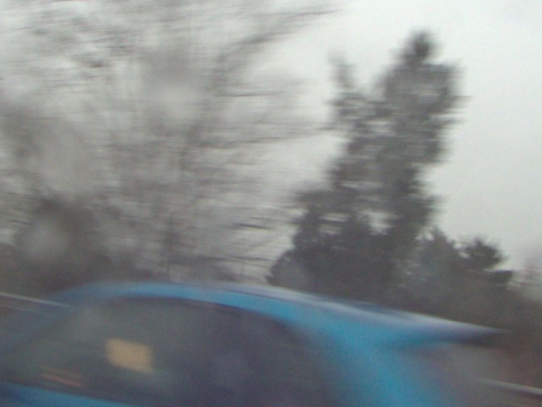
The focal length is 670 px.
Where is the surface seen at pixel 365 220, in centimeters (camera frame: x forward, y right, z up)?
(4403, 607, -112)

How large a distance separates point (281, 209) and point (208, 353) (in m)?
25.2

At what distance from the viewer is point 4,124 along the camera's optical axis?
67.0 ft

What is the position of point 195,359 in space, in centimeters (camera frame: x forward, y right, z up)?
(224, -26, -51)

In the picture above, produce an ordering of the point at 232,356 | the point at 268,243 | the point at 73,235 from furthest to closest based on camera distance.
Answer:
the point at 268,243 → the point at 73,235 → the point at 232,356

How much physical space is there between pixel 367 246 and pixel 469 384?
37229 mm

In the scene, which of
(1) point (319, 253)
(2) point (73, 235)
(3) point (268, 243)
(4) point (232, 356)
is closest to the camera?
(4) point (232, 356)

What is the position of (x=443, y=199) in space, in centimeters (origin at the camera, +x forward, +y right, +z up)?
(4292, 1067, 14)

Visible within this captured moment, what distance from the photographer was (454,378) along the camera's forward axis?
1.97 m

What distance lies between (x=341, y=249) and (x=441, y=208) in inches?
322

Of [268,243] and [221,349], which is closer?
[221,349]

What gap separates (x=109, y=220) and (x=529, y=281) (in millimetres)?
64571

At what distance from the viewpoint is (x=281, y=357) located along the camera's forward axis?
2.17 meters

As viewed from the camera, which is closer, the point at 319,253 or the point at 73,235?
the point at 73,235

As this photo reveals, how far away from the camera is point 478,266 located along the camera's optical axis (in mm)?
74636

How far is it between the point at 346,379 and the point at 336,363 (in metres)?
0.39

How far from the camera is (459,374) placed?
199 centimetres

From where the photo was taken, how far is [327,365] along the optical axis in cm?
235

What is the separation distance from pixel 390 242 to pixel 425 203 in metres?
2.76

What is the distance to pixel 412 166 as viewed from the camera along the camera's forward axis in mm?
36856

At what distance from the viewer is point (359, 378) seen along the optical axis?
7.47ft

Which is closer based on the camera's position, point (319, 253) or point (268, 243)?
point (268, 243)

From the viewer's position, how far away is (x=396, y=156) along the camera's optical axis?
128 feet
